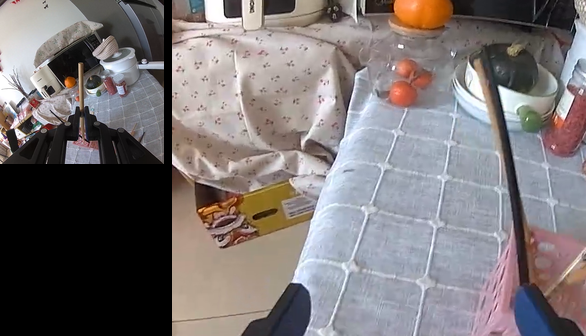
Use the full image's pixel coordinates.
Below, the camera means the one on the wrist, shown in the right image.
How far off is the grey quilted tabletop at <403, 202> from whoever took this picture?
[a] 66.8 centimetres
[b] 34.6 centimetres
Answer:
[b]
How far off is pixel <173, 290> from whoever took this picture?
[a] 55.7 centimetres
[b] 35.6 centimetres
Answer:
[a]
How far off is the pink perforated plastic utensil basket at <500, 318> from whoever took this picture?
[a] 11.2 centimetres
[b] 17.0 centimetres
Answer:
[b]
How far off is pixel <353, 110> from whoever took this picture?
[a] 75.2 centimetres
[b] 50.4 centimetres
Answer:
[b]
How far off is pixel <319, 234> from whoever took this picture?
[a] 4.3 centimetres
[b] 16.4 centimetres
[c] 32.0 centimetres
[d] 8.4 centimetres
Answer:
[c]
